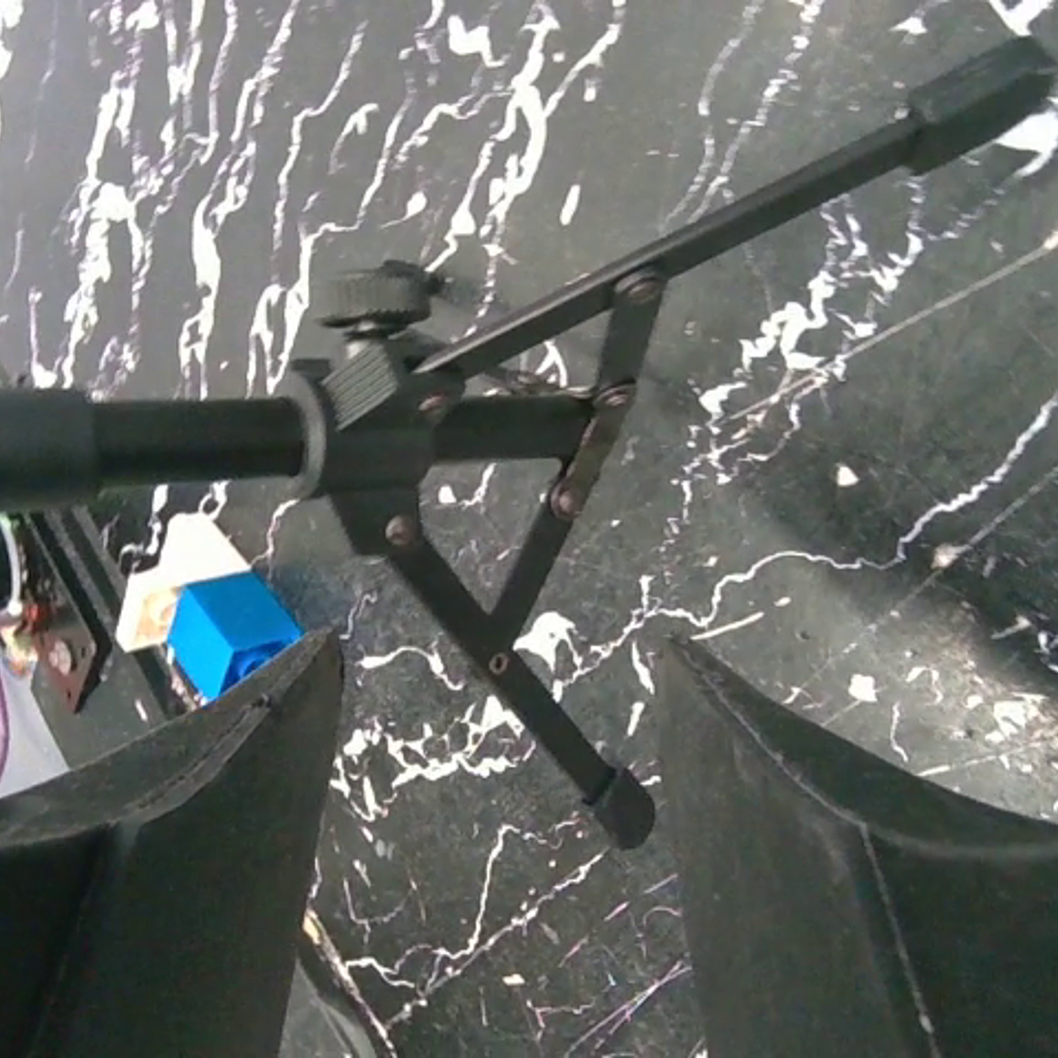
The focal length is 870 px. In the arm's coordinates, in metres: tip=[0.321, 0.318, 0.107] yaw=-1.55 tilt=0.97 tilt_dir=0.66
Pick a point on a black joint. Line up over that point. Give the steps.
Black joint: pixel (622, 805)
Going straight down, the gripper lands at: (732, 580)
Offset right in the picture ≈ -0.020 m
Offset up in the picture ≈ -0.060 m
Picture right, in the arm's axes = (cos(yaw), sin(yaw)) = (cos(-1.55), sin(-1.55)) = (0.021, -1.000)
Picture up, in the arm's axes = (-sin(yaw), cos(yaw)) = (1.000, 0.021)
Move = offset right × picture right + offset up × picture up = -0.020 × (0.021, -1.000) + (-0.060) × (1.000, 0.021) = (-0.060, 0.019) m
Target = tip + move = (0.321, 0.318) + (-0.060, 0.019) = (0.261, 0.337) m
Length of the move = √((-0.060)² + 0.019²) = 0.063 m
Lined up to begin with (within 0.02 m)? 0.063 ≥ 0.02, so no
